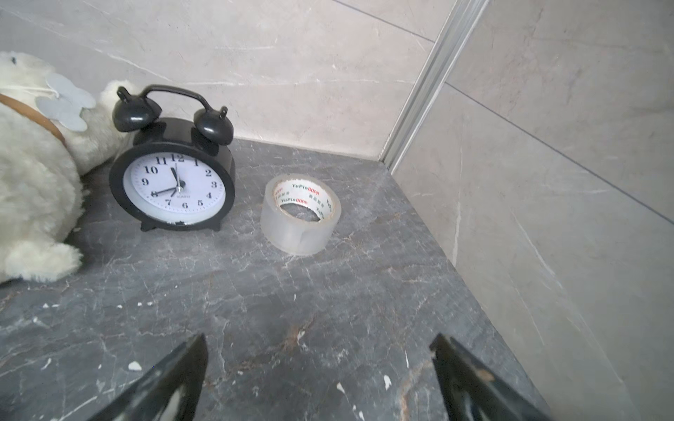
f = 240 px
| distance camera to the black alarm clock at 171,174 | 22.4 cm |
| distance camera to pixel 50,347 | 16.6 cm |
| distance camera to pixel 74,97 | 22.6 cm |
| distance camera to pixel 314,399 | 19.4 cm |
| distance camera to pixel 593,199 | 27.8 cm |
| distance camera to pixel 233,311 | 22.0 cm |
